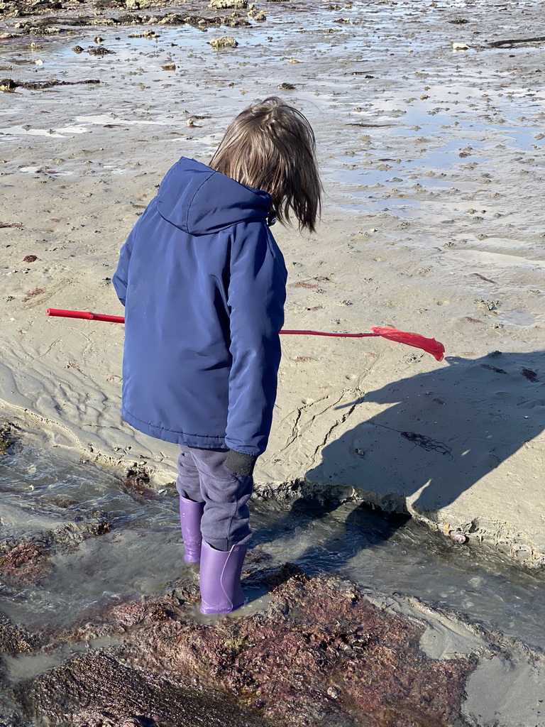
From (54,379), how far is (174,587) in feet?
5.16

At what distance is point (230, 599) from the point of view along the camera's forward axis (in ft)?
7.46

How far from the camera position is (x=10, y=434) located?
3227 mm

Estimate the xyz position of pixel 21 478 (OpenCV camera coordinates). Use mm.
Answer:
(-1059, 487, 2953)

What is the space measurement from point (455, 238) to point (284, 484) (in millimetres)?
3006

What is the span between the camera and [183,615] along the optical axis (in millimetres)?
2273

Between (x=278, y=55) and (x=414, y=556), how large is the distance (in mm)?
13274

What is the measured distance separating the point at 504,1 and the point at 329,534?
2413cm

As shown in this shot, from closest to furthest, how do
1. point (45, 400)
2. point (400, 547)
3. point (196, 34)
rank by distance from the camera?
point (400, 547)
point (45, 400)
point (196, 34)

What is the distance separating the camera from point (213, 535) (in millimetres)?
2182

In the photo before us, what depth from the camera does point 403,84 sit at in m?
10.9

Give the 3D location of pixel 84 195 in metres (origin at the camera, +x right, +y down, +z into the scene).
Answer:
(-1.62, -1.45, 6.05)

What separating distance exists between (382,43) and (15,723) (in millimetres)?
15727

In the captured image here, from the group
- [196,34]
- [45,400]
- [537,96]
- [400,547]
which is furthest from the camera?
[196,34]

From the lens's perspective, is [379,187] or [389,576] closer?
[389,576]

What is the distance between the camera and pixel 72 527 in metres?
2.65

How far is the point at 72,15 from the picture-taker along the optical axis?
19906 millimetres

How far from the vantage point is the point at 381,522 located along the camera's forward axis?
2.85 m

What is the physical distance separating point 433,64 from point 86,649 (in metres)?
12.6

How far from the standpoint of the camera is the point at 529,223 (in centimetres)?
546

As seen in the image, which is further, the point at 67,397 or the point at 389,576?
the point at 67,397

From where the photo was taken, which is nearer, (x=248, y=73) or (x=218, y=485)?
(x=218, y=485)

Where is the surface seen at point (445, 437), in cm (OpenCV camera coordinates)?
(78, 34, 316)
